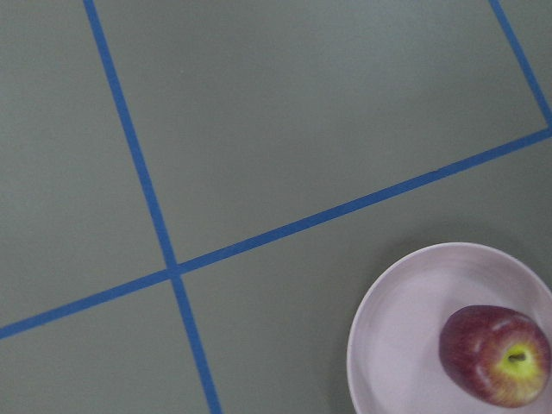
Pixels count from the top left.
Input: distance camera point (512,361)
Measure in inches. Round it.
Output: 12 in
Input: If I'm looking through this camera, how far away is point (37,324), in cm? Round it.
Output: 36 cm
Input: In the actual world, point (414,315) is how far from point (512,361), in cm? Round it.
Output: 8 cm
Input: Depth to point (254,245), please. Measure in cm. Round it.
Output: 38 cm
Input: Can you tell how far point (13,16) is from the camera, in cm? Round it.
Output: 40 cm
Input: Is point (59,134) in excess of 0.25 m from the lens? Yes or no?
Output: yes
